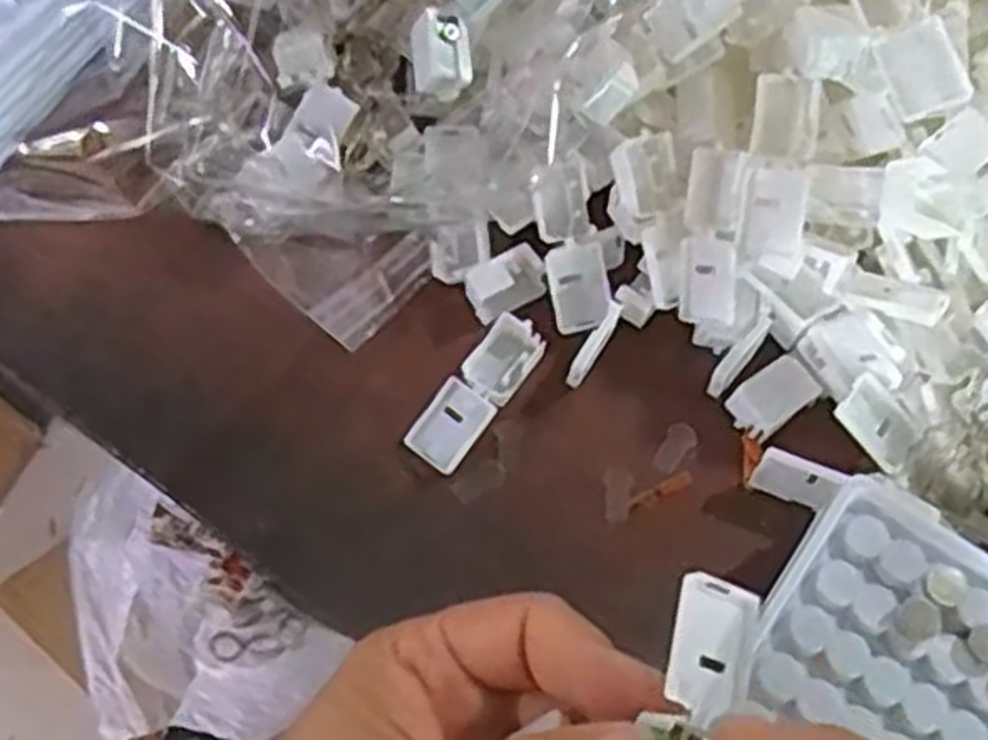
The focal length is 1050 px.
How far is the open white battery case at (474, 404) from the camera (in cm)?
34.5
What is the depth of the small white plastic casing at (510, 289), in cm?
35.3
